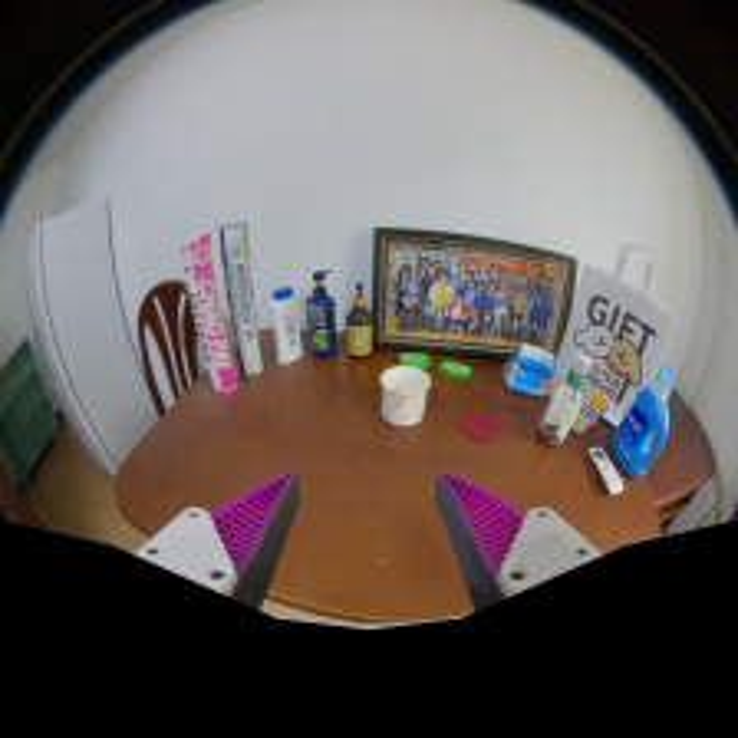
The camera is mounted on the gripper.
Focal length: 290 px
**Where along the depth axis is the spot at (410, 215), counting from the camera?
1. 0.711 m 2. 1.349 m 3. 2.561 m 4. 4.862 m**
1

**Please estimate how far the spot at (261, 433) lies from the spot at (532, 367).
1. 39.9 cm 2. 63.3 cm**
2

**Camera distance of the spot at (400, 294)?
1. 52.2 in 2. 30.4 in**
2

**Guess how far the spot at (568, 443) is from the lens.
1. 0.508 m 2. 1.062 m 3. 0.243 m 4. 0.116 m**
1

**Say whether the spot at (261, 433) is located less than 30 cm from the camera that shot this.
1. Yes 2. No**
2

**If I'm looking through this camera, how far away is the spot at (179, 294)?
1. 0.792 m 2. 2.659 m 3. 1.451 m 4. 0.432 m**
1

